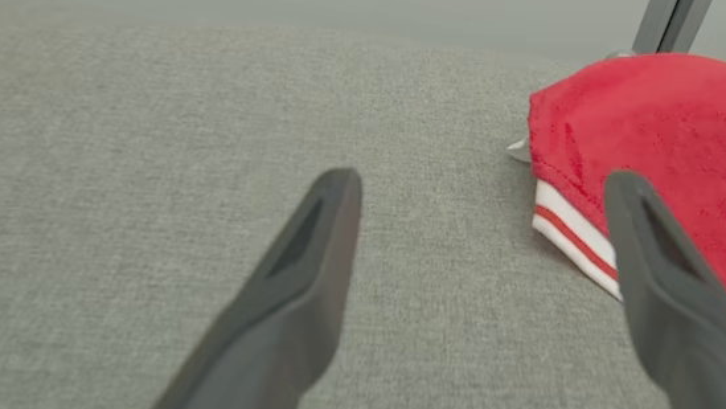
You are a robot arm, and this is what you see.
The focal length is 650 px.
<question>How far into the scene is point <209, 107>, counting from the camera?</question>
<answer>Around 279 millimeters</answer>
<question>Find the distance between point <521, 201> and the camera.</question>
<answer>Around 240 millimeters</answer>
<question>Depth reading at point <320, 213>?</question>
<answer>Around 96 millimeters</answer>
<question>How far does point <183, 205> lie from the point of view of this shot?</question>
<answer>Around 230 millimeters</answer>
